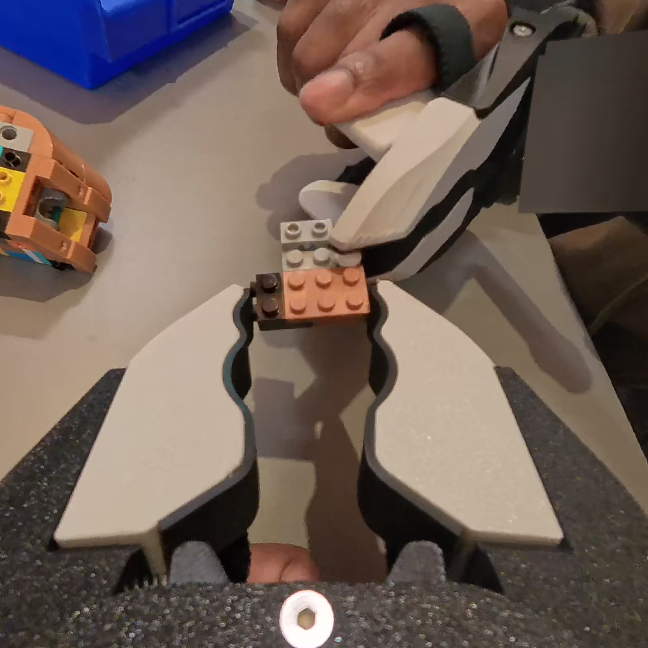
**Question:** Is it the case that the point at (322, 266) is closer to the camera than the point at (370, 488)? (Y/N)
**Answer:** N.

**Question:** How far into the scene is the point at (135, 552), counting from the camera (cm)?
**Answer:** 6.1

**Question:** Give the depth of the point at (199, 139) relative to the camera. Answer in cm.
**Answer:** 26.5

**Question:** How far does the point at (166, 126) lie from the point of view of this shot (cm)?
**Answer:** 26.2

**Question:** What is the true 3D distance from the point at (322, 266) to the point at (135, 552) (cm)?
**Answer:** 9.2

